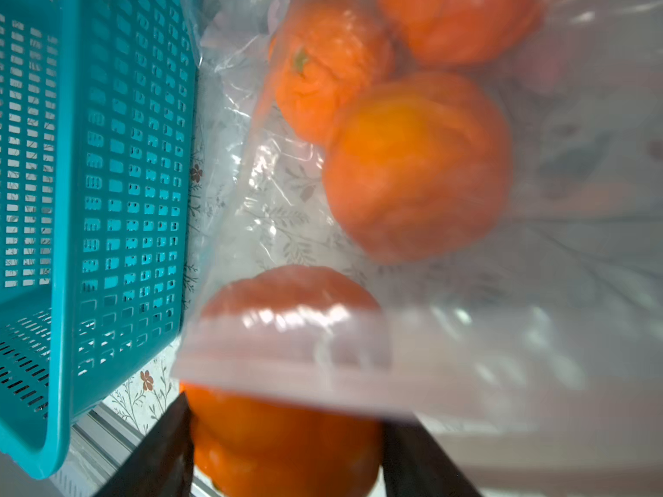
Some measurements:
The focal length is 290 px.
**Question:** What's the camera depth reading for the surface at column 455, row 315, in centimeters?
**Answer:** 16.4 cm

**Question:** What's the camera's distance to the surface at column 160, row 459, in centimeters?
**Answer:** 6.3 cm

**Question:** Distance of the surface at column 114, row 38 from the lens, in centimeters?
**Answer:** 14.0 cm

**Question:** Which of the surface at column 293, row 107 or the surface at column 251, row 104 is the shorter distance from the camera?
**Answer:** the surface at column 293, row 107

